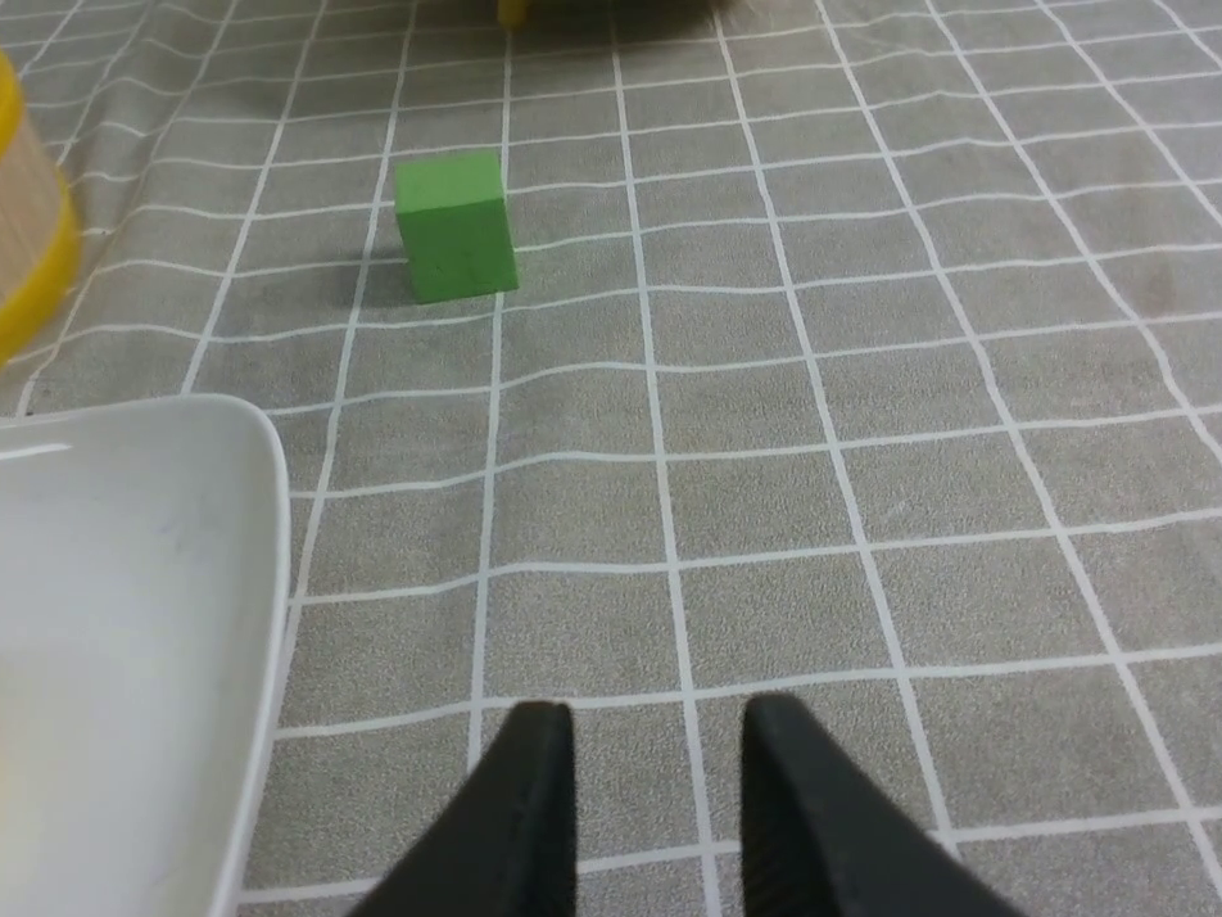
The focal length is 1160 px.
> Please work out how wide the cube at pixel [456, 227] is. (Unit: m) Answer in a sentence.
For the cube at pixel [456, 227], the width is 0.04 m.
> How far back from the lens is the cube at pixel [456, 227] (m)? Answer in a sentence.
The distance from the camera to the cube at pixel [456, 227] is 0.38 m.
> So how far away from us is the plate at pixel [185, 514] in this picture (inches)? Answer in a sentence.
The plate at pixel [185, 514] sits 12 in from the camera.
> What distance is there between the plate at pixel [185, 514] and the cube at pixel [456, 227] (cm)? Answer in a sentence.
Measured point to point, the plate at pixel [185, 514] and the cube at pixel [456, 227] are 13 cm apart.
